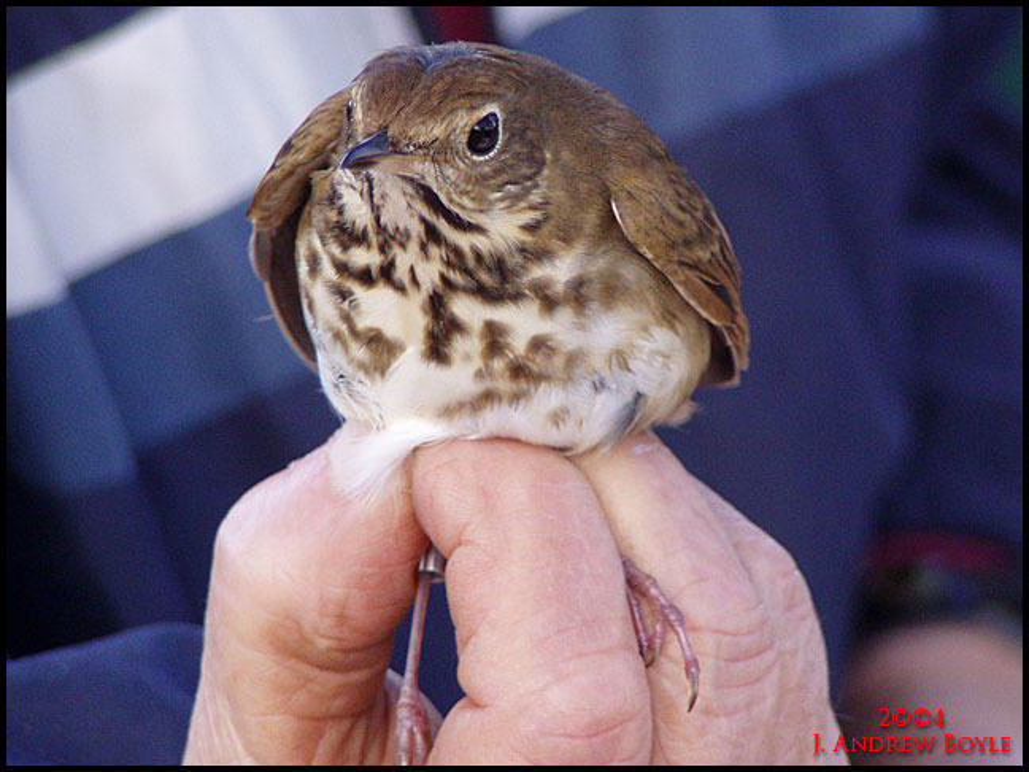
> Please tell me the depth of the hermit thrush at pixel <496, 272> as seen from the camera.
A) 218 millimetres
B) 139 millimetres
A
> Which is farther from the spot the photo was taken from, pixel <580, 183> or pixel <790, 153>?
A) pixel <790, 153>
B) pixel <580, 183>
A
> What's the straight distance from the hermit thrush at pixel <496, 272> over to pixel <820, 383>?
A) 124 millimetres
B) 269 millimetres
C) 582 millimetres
A
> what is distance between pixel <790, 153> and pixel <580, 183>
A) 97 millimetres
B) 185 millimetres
A
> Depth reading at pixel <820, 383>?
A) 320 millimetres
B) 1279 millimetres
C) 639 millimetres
A
